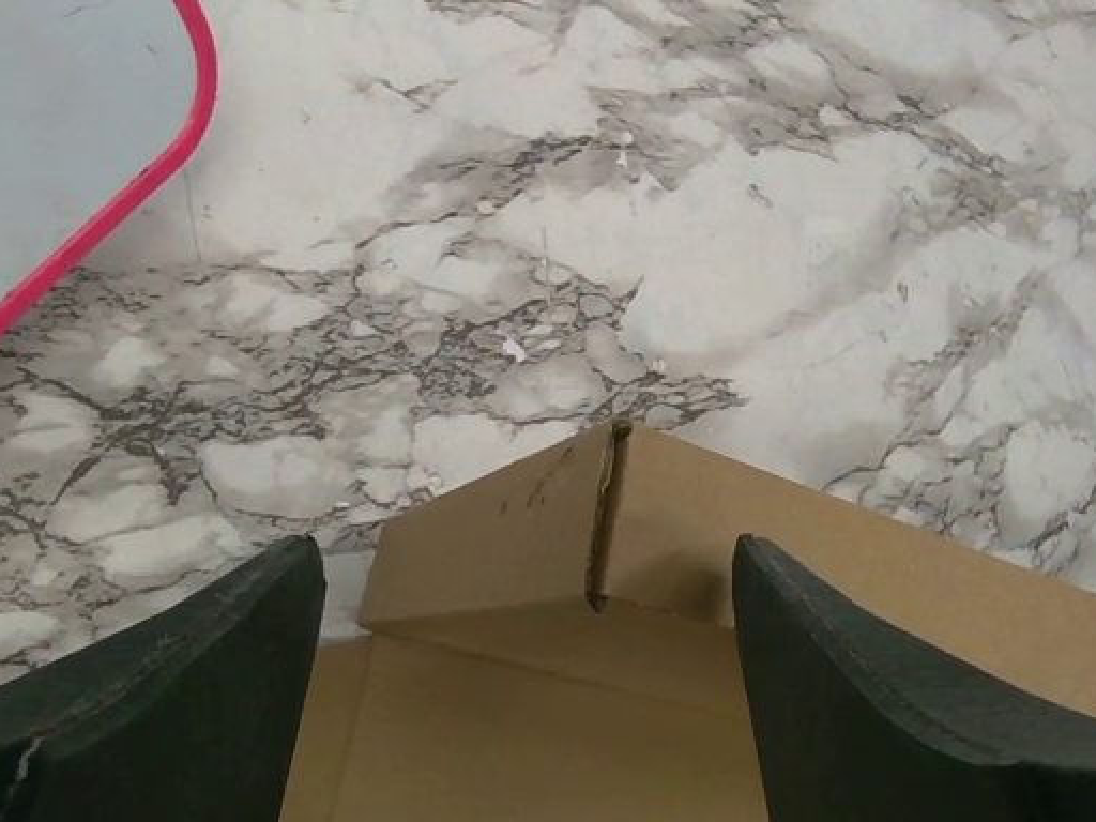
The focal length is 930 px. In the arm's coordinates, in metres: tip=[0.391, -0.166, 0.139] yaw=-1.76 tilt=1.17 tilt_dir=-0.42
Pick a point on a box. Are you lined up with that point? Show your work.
Box: at (525, 793)
Where the gripper would land, going straight down: (329, 604)
Gap right in the picture: about 0.061 m
Gap up in the picture: about -0.053 m
Picture right, in the arm's axes = (cos(yaw), sin(yaw)) = (cos(-1.76), sin(-1.76)) = (-0.188, -0.982)
Picture up, in the arm's axes = (-sin(yaw), cos(yaw)) = (0.982, -0.188)
Move = gap right * picture right + gap up * picture up = 0.061 * (-0.188, -0.982) + (-0.053) * (0.982, -0.188) = (-0.064, -0.050) m
New position = tip + move = (0.391, -0.166) + (-0.064, -0.050) = (0.327, -0.216) m
Length of the move = sqrt((-0.064)^2 + (-0.050)^2) = 0.081 m
Lined up (within 0.02 m)? 0.081 >= 0.02, so no
